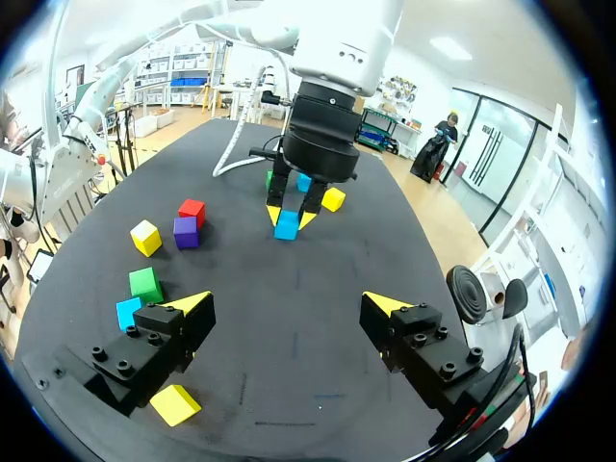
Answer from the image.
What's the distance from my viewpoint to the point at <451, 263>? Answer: 1.609 m.
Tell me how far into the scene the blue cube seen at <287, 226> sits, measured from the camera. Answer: 0.287 m.
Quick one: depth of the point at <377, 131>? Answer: 3.719 m.
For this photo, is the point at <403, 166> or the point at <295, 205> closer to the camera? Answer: The point at <295, 205>.
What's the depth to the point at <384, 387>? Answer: 0.158 m.
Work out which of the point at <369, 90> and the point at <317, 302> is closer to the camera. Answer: The point at <369, 90>.
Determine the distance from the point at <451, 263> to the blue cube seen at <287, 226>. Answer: 2.143 m.
